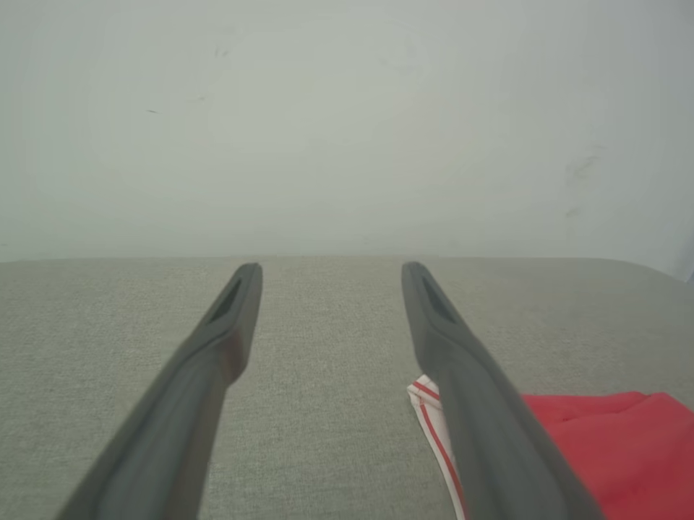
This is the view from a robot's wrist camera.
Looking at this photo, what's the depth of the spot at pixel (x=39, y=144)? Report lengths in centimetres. Approx. 51.7 cm.
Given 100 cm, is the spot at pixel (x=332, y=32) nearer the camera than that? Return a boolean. True
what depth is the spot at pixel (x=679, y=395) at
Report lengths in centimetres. Approx. 30.4 cm.
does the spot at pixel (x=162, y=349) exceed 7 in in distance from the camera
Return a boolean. True
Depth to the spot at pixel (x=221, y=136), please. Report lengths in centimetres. Approx. 56.5 cm.
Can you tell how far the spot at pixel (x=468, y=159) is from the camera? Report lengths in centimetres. Approx. 67.8 cm.
